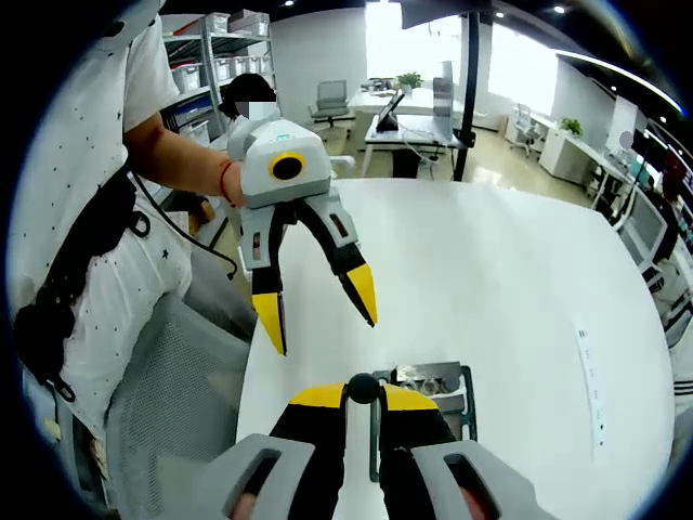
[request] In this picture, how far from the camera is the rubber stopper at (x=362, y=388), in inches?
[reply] 4.6 in
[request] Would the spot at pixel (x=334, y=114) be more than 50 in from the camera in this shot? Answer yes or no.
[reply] Yes
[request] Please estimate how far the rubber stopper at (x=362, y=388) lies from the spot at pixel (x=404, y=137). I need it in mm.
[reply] 647 mm
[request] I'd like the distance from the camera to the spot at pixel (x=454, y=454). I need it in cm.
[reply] 4.8 cm
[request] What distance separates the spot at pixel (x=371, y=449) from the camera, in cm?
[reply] 22.3 cm
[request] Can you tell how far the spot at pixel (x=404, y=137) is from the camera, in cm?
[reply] 56.1 cm
